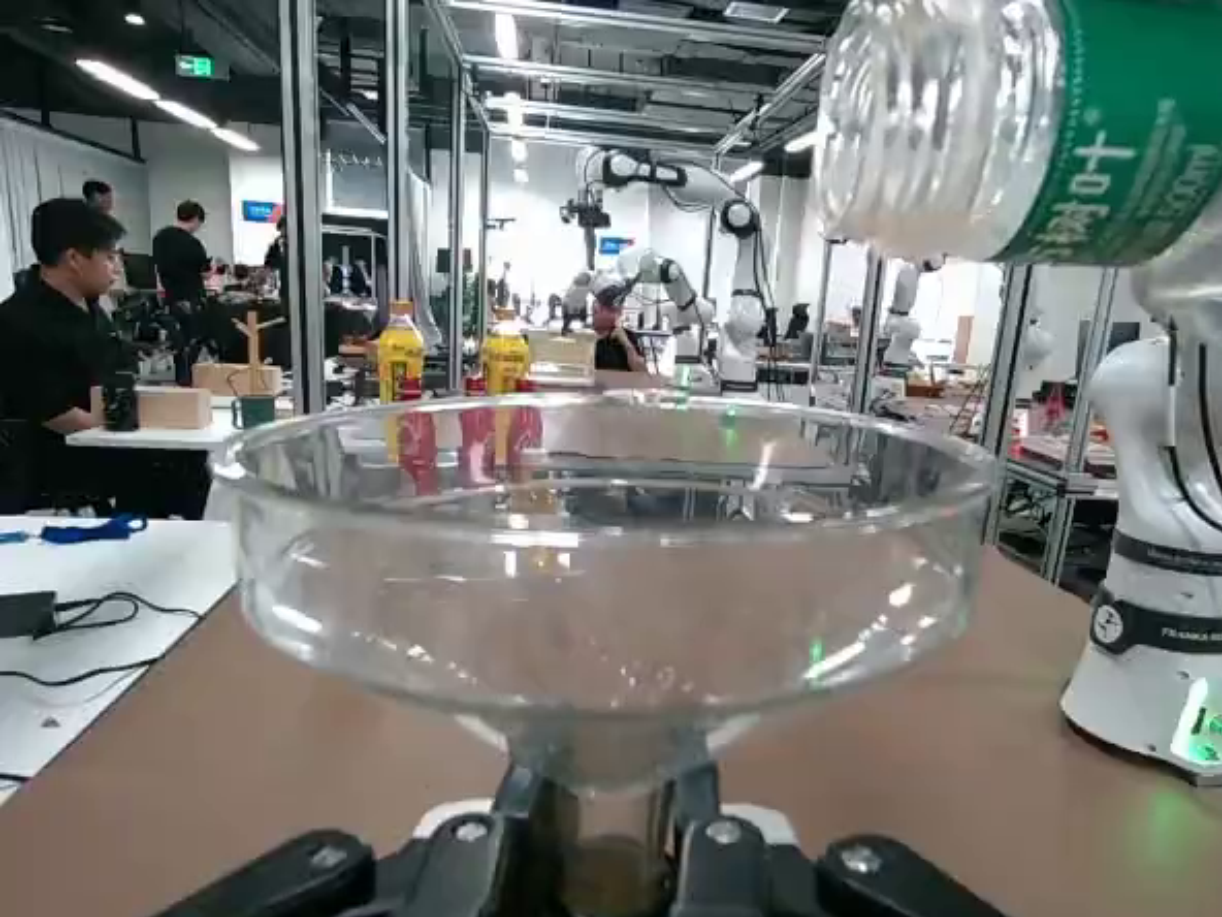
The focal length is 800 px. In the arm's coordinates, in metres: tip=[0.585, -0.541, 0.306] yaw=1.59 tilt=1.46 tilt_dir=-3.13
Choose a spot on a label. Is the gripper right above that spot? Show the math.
Label: pixel (1159, 71)
Going straight down, the gripper lands: below the picture
Offset right in the picture ≈ 0.111 m
Offset up in the picture ≈ 0.061 m
Picture right, in the arm's axes = (cos(yaw), sin(yaw)) = (cos(1.59), sin(1.59)) = (-0.019, 1.000)
Picture up, in the arm's axes = (-sin(yaw), cos(yaw)) = (-1.000, -0.019)
Move = offset right · picture right + offset up · picture up = 0.111 · (-0.019, 1.000) + 0.061 · (-1.000, -0.019) = (-0.063, 0.110) m
Target = tip + move = (0.585, -0.541) + (-0.063, 0.110) = (0.522, -0.431) m
Length of the move = √((-0.063)² + 0.110²) = 0.127 m
Lined up (within 0.02 m)? 0.127 ≥ 0.02, so no
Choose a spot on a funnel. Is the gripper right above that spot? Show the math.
Funnel: pixel (607, 577)
Going straight down, the gripper lands: below the picture
Offset right in the picture ≈ 0.000 m
Offset up in the picture ≈ -0.053 m (as if seen from straight overhead; perspective puts the point's pixel above the landing spot)
Picture right, in the arm's axes = (cos(yaw), sin(yaw)) = (cos(1.59), sin(1.59)) = (-0.019, 1.000)
Picture up, in the arm's axes = (-sin(yaw), cos(yaw)) = (-1.000, -0.019)
Move = offset right · picture right + offset up · picture up = 0.000 · (-0.019, 1.000) + (-0.053) · (-1.000, -0.019) = (0.053, 0.001) m
Target = tip + move = (0.585, -0.541) + (0.053, 0.001) = (0.638, -0.540) m
Length of the move = √(0.053² + 0.001²) = 0.053 m
Lined up (within 0.02 m)? 0.053 ≥ 0.02, so no
